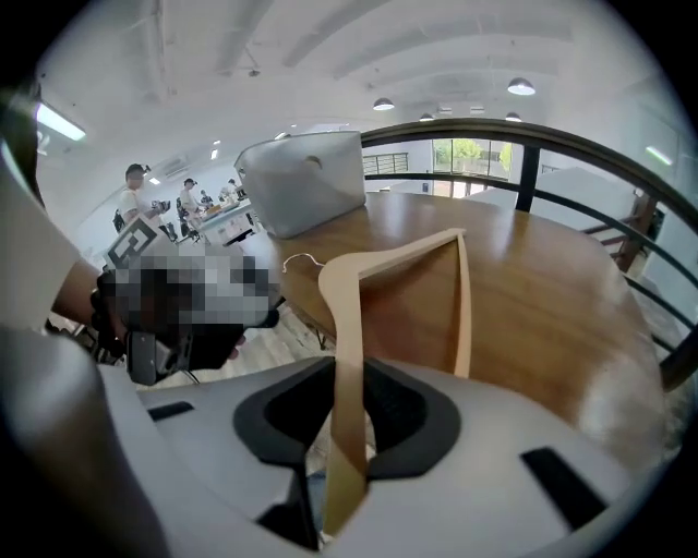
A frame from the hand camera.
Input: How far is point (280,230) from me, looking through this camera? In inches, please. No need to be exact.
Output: roughly 16 in
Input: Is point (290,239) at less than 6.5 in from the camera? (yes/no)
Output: no
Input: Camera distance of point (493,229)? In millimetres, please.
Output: roughly 267 mm
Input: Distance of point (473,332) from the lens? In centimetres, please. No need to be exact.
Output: roughly 13 cm
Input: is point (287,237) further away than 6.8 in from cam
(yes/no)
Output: yes
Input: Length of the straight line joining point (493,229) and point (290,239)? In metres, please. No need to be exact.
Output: roughly 0.47 m
